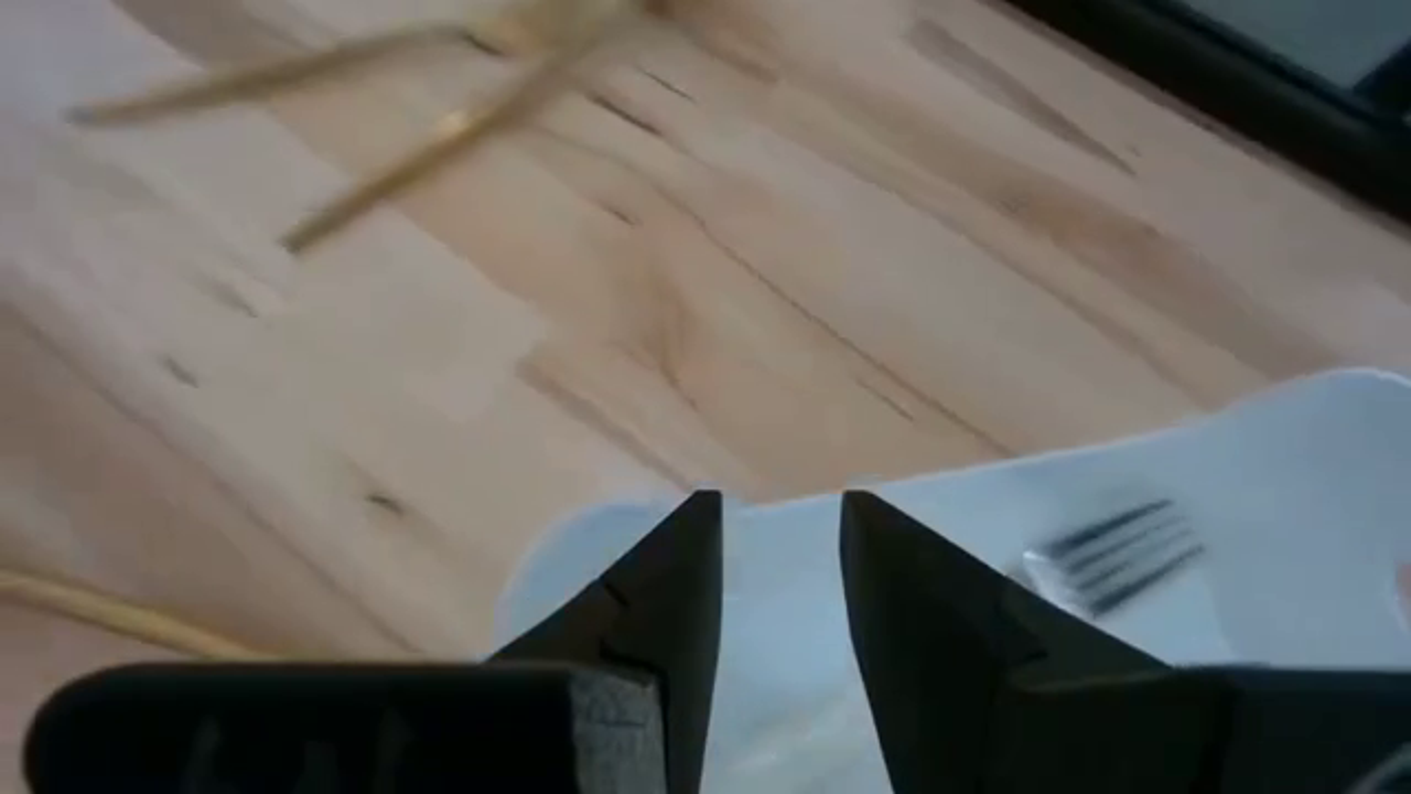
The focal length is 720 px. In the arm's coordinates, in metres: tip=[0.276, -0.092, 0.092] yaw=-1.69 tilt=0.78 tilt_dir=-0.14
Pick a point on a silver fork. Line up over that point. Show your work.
Silver fork: pixel (1110, 545)
Going straight down, the gripper lands at: (744, 609)
Error right in the image ≈ 0.109 m
Error up in the image ≈ 0.019 m
Image right, in the arm's axes = (cos(yaw), sin(yaw)) = (cos(-1.69), sin(-1.69)) = (-0.119, -0.993)
Image up, in the arm's axes = (-sin(yaw), cos(yaw)) = (0.993, -0.119)
Move = error right · image right + error up · image up = 0.109 · (-0.119, -0.993) + 0.019 · (0.993, -0.119) = (0.006, -0.110) m
Goal = tip + move = (0.276, -0.092) + (0.006, -0.110) = (0.282, -0.202) m
Distance to move = √(0.006² + (-0.110)²) = 0.110 m
Lined up before the move (within 0.02 m)? 0.110 ≥ 0.02, so no
